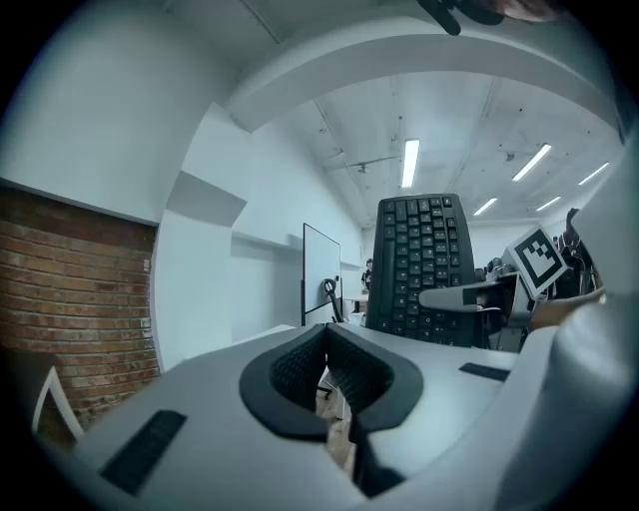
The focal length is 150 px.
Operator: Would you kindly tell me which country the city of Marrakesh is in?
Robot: Marrakesh is in Morocco.
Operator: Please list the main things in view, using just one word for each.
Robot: Keyboard, gripper, marker, whiteboard, bricks, lights, ceiling
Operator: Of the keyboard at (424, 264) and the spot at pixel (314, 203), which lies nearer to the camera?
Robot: The keyboard at (424, 264).
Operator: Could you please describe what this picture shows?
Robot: A fisheye view from a gripper's camera shows a black keyboard held up by another gripper in a white room with a brick section of wall.
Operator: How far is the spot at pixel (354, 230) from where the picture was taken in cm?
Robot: 427 centimeters.
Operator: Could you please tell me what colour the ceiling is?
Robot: White
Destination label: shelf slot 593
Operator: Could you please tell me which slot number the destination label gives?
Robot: The destination label gives slot 593.
